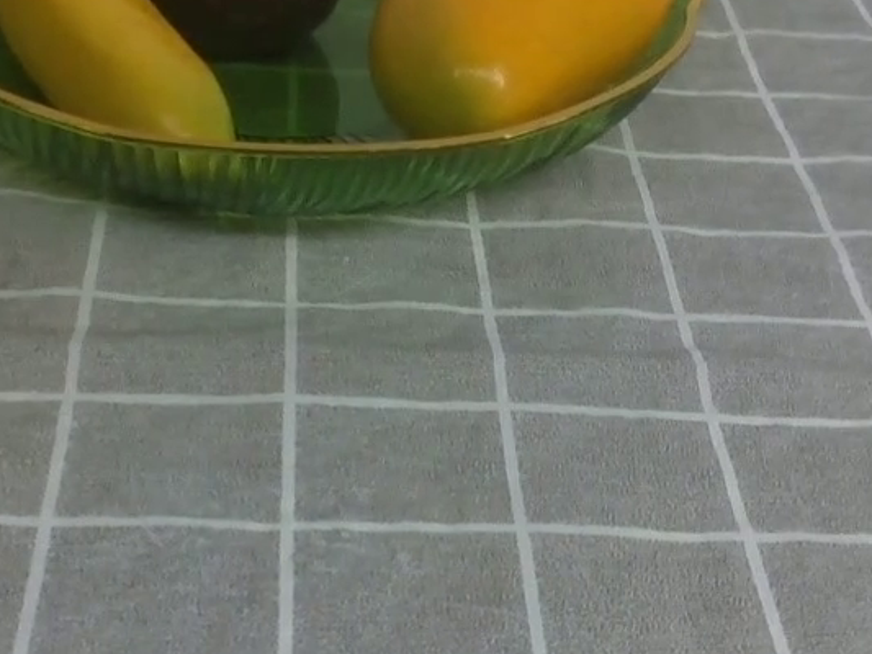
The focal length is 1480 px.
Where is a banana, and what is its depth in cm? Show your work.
Location: (105, 54)
Edge pixels: (20, 60), (150, 3)
Apparent span = sqrt((150 - 20)**2 + (60 - 3)**2) = 142 px
True span ~ 3.9 cm
Distance from the camera = focal length * true span / apparent span = 1480 * 3.9 / 142 = 40.6 cm
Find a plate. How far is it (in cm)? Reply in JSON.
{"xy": [323, 161], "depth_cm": 35.5}
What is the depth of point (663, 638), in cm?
29.0
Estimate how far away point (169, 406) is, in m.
0.327
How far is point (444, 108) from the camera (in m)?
0.385
